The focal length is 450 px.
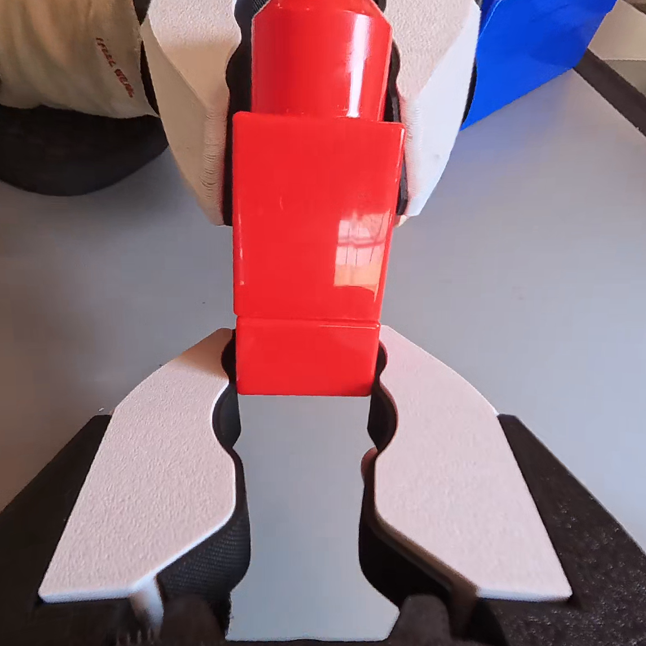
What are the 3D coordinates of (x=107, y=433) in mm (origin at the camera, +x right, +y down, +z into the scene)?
(-42, 22, 85)

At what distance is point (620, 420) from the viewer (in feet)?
0.762

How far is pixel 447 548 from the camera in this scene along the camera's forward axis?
0.065m

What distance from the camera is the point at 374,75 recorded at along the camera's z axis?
88 millimetres

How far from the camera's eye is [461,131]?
0.420 meters

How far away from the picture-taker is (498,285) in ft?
0.955

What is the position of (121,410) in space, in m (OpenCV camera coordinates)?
(-0.042, 0.019, 0.092)

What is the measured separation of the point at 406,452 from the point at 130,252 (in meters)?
0.247

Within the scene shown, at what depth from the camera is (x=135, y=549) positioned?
0.208 ft

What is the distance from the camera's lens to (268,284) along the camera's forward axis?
93 millimetres

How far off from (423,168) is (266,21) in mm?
41

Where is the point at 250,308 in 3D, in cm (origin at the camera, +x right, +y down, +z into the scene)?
(-1.5, -0.2, 9.5)

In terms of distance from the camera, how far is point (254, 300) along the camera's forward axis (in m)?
0.094

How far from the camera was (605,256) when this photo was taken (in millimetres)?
320
